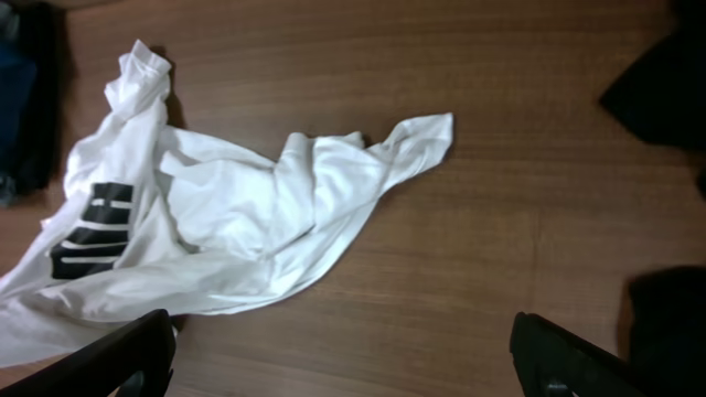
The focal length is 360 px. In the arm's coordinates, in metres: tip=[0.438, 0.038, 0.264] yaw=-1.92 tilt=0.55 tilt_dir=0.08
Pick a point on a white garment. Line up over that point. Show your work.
White garment: pixel (268, 216)
Spot straight below the gripper: (419, 251)
Error right in the image: about -0.158 m
Error up in the image: about 0.035 m
Image right, in the arm's axes = (cos(yaw), sin(yaw)) = (cos(-1.92), sin(-1.92)) = (-0.342, -0.940)
Image up, in the arm's axes = (-sin(yaw), cos(yaw)) = (0.940, -0.342)
Move = error right * image right + error up * image up = -0.158 * (-0.342, -0.940) + 0.035 * (0.940, -0.342) = (0.087, 0.137) m
New position = tip + move = (0.438, 0.038) + (0.087, 0.137) = (0.525, 0.175) m
Distance to move = sqrt(0.087^2 + 0.137^2) = 0.162 m
Lined up before moving (within 0.02 m)? 0.162 >= 0.02, so no
